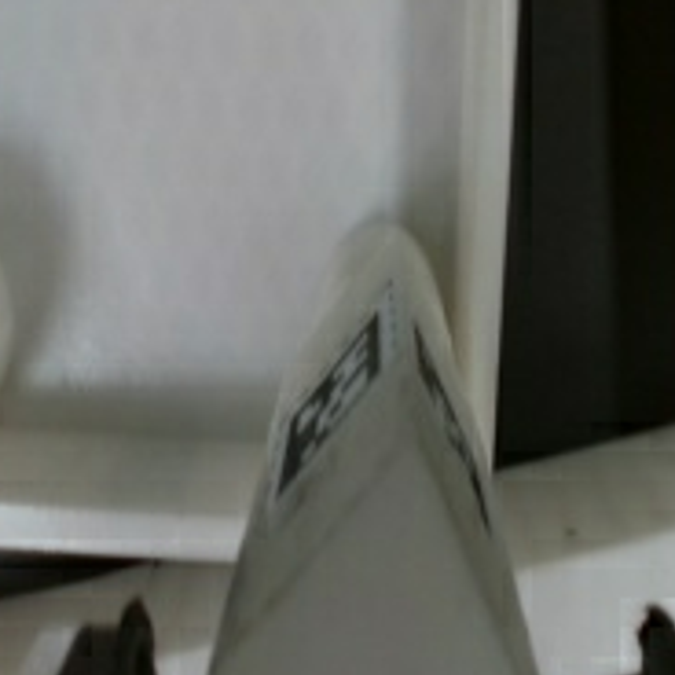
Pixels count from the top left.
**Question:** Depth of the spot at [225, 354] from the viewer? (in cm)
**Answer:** roughly 15 cm

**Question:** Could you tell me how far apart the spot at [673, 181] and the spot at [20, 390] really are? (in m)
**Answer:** roughly 0.17 m

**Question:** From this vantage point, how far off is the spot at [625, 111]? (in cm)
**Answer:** roughly 14 cm

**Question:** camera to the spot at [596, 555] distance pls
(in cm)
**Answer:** roughly 13 cm

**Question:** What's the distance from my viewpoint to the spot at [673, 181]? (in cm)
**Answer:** roughly 14 cm

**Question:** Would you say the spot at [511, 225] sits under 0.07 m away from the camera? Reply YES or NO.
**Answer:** NO

